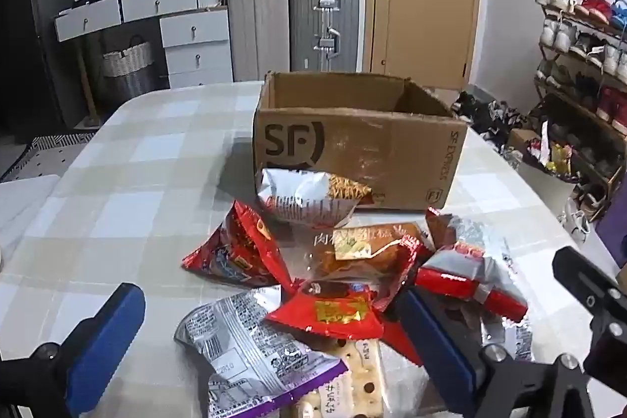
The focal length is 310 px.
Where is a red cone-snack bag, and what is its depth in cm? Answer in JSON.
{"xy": [240, 253], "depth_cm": 23.5}
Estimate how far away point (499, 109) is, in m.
1.672
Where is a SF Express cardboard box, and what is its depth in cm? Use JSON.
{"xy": [381, 132], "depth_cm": 26.7}
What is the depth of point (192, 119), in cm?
51.2
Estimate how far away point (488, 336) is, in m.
0.156
